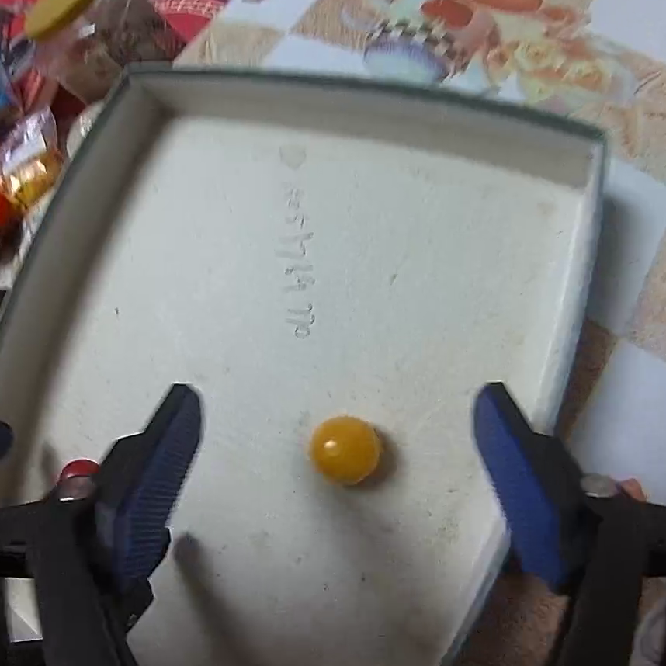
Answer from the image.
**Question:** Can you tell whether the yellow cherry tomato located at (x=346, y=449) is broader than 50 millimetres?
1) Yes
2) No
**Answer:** 2)

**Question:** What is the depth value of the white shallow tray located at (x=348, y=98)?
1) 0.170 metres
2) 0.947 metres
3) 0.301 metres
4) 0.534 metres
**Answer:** 1)

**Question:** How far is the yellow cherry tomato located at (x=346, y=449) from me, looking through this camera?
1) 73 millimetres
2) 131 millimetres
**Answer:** 2)

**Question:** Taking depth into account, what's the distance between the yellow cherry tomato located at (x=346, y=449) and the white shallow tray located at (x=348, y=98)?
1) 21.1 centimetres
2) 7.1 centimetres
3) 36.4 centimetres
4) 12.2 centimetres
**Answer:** 4)

